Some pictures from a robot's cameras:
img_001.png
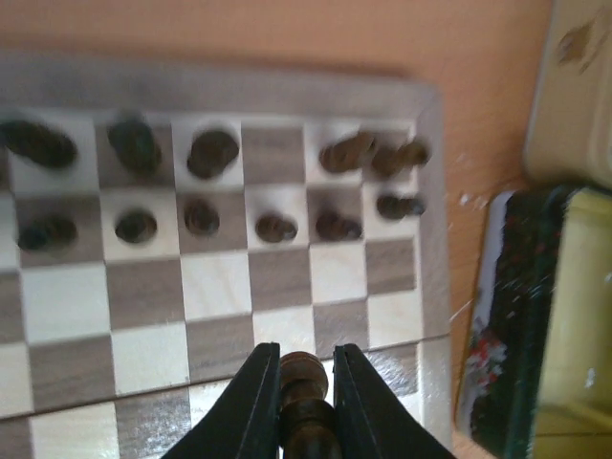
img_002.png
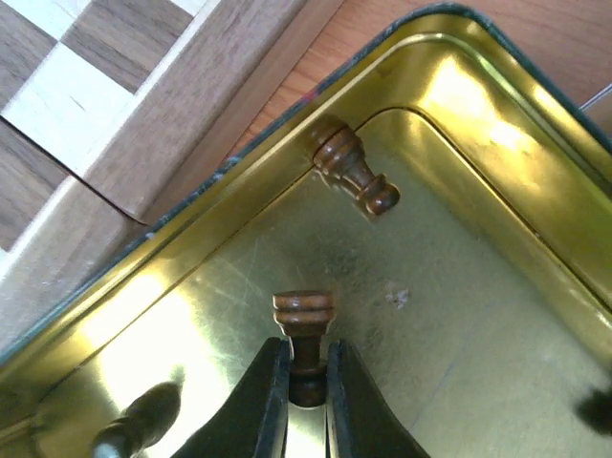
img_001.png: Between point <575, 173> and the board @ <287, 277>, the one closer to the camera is the board @ <287, 277>.
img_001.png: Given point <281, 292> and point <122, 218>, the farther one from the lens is point <281, 292>.
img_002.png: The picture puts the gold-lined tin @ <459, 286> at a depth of 4.8 inches.
